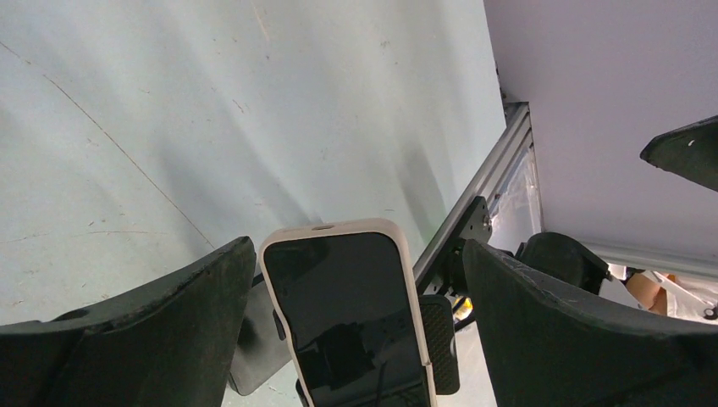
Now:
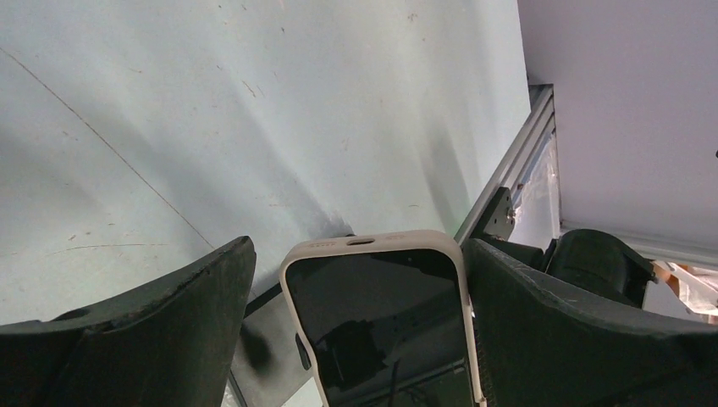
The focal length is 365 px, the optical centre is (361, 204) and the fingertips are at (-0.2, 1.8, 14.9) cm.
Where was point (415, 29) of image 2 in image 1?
[388, 54]
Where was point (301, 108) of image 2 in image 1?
[283, 123]
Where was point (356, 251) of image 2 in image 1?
[318, 234]
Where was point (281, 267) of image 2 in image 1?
[260, 251]
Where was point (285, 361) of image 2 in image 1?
[268, 341]
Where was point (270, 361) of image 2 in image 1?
[254, 340]
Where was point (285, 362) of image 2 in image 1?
[268, 342]
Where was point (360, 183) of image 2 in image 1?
[337, 188]
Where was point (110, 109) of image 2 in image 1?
[124, 122]
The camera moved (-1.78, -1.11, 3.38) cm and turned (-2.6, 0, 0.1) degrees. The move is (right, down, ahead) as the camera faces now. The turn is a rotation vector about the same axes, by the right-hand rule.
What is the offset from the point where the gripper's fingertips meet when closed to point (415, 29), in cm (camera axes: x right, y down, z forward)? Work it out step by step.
Same point in image 1: (388, 54)
Lens distortion: small
Corrected for the turn = (388, 54) rotated by (2.6, 0, -0.1) degrees = (388, 34)
Disparity in x = 388 - 415 = -27 px
Pixels from centre = 388 - 361 = 27 px
Depth = (focal length * move right - pixels from centre * move ahead) / disparity = (365 * (-1.78) - 27 * 3.38) / (-27) = (-649.7 - 91.26) / (-27) = -740.96 / (-27) = 27.4 cm
Right of the camera = (x - centre x) * depth / focal length = (415 - 361) * 27.4 / 365 = 4.1 cm
Down from the camera = (y - centre y) * depth / focal length = (29 - 204) * 27.4 / 365 = -13.1 cm
Offset = (right, down, depth) - fingertips = (4.1, -13.1, 27.4) - (-0.2, 1.8, 14.9) = (4.3, -14.9, 12.5) cm
Between the fingers? no
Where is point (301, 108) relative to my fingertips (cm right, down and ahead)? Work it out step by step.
Same point in image 1: (283, 123)
Lens distortion: small
Corrected for the turn = (283, 123) rotated by (2.6, 0, -0.1) degrees = (282, 106)
Disparity in x = 282 - 301 = -19 px
Pixels from centre = 282 - 361 = -79 px
Depth = (focal length * move right - pixels from centre * move ahead) / disparity = (365 * (-1.78) - (-79) * 3.38) / (-19) = (-649.7 - (-267.02)) / (-19) = -382.68 / (-19) = 20.1 cm
Right of the camera = (x - centre x) * depth / focal length = (301 - 361) * 20.1 / 365 = -3.3 cm
Down from the camera = (y - centre y) * depth / focal length = (108 - 204) * 20.1 / 365 = -5.3 cm
Offset = (right, down, depth) - fingertips = (-3.3, -5.3, 20.1) - (-0.2, 1.8, 14.9) = (-3.1, -7.1, 5.2) cm
Between the fingers? no
